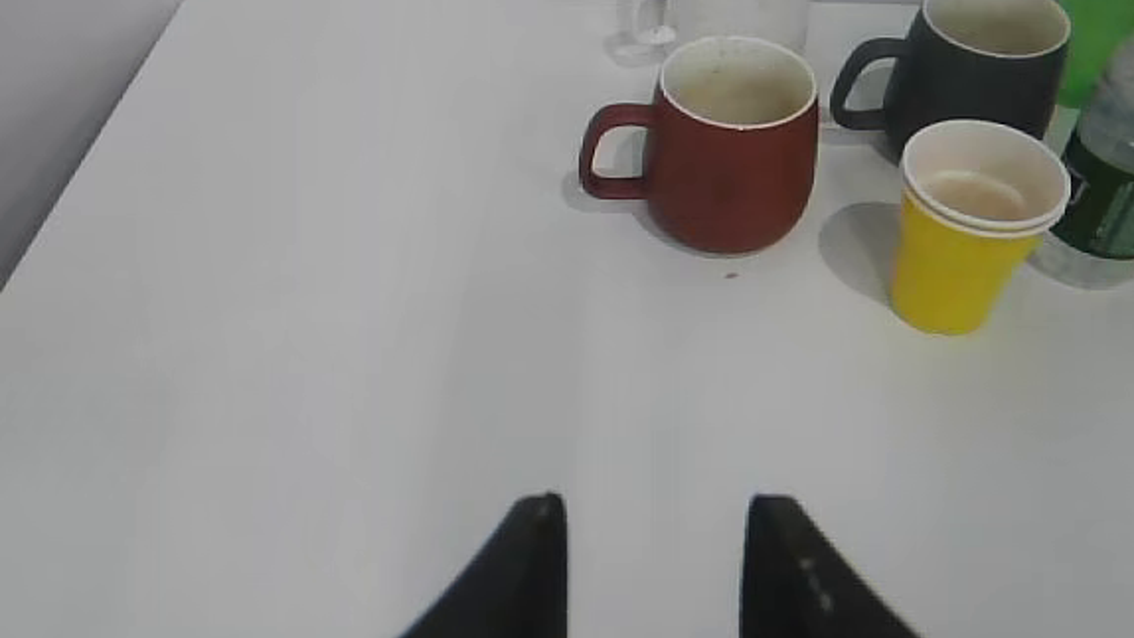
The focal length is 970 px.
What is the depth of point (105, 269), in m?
0.480
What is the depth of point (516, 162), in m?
0.548
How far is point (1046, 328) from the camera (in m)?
0.475
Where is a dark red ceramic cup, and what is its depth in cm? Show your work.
Pixel: (753, 188)
Endpoints: (665, 229), (759, 40)
Span in pixels = sqrt((759 - 665)^2 + (229 - 40)^2) = 211 px
Real span ≈ 10.7 cm
Distance from the camera = focal length * real span / span in pixels = 970 * 10.7 / 211 = 49.2 cm
